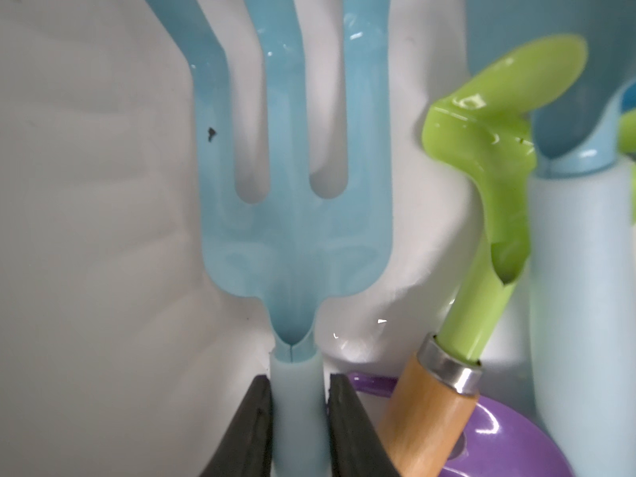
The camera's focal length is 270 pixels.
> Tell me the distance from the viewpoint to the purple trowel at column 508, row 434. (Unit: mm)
100
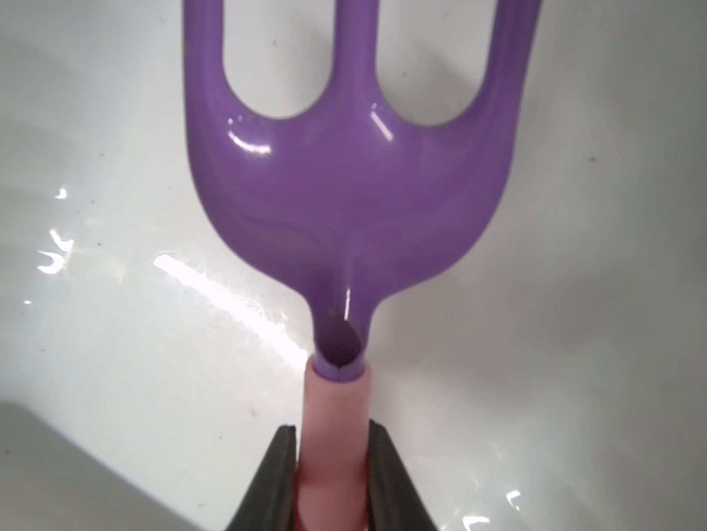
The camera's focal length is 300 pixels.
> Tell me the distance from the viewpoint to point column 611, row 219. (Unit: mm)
106
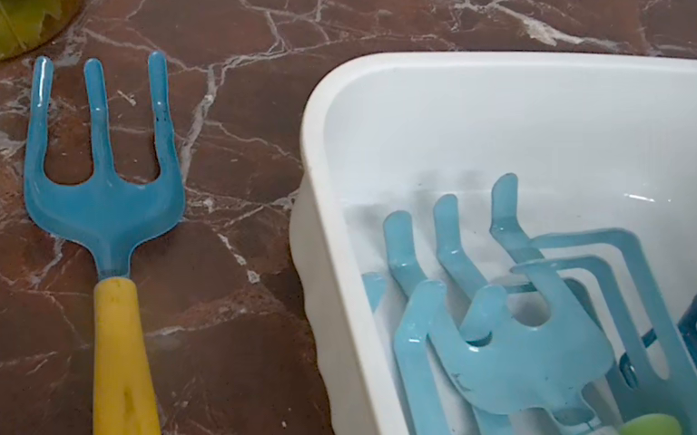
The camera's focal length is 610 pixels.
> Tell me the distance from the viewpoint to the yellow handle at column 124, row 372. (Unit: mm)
200
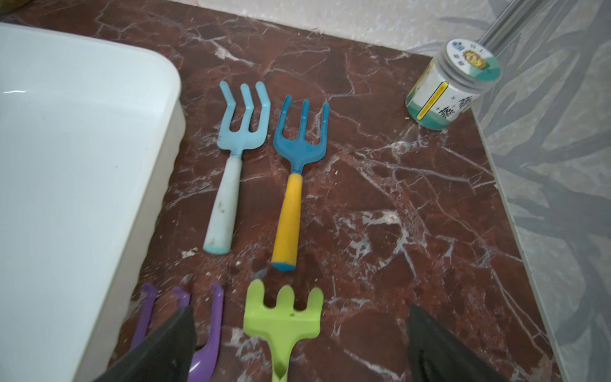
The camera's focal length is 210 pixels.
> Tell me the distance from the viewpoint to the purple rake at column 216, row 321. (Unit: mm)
199
